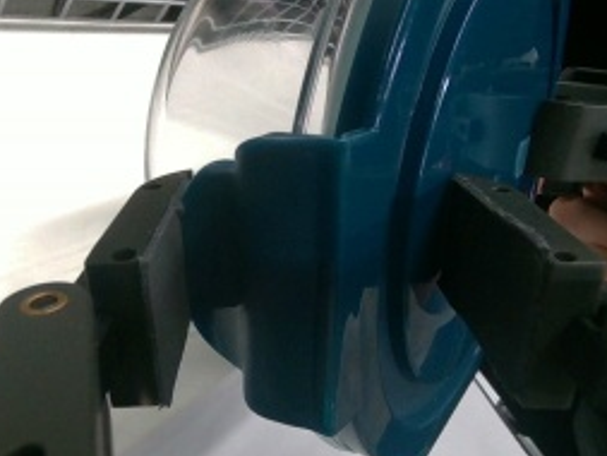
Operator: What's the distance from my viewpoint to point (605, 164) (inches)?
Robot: 6.5 in.
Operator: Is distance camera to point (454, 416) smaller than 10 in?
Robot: No.
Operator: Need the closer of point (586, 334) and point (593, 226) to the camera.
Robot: Point (586, 334).
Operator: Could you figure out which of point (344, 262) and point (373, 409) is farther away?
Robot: Point (373, 409).
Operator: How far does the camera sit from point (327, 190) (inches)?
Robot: 3.3 in.
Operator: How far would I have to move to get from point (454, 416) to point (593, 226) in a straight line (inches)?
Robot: 15.5 in.
